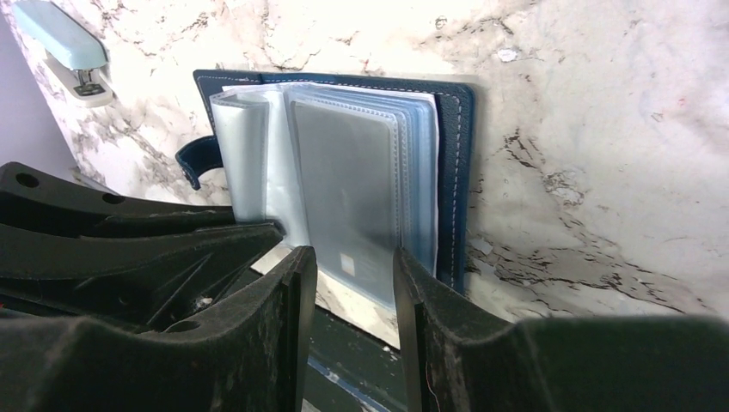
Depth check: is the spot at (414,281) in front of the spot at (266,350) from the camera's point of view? No.
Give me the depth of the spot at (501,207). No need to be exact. That's 0.13 m.
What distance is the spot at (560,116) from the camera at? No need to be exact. Estimated at 0.10 m.
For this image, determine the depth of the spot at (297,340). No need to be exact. 0.11 m from the camera.
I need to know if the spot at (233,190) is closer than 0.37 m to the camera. Yes.
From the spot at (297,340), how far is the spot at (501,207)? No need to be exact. Approximately 0.08 m.
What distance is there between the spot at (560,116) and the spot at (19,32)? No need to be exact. 0.59 m or so.
